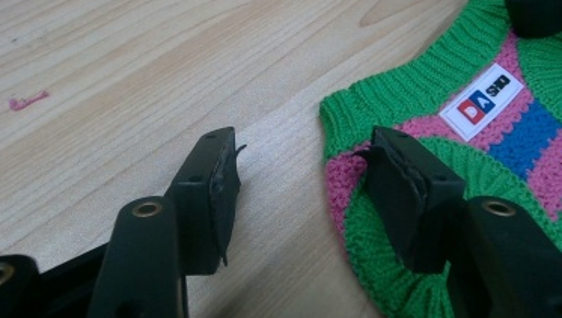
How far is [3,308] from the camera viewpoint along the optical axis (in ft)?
0.160

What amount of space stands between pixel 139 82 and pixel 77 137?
3.0cm

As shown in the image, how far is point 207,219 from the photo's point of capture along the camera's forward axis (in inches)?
2.85

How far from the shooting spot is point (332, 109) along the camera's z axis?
4.75 inches

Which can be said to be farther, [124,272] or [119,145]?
[119,145]

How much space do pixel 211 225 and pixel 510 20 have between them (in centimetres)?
15.0

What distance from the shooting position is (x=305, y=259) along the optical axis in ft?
0.330

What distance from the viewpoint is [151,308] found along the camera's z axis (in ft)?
0.154

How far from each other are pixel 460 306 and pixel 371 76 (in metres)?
0.093

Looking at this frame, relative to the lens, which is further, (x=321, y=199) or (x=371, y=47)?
(x=371, y=47)

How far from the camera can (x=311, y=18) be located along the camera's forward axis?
5.71 inches

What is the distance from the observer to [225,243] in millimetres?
80

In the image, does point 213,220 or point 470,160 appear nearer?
point 213,220

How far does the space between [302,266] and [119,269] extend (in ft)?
0.193

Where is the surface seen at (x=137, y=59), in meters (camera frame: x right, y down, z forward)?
(-0.057, -0.039, 0.129)

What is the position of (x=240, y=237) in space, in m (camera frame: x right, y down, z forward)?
(-0.013, 0.025, 0.102)

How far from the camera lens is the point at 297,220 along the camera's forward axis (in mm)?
106

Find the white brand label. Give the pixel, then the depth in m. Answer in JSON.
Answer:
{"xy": [482, 103], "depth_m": 0.121}
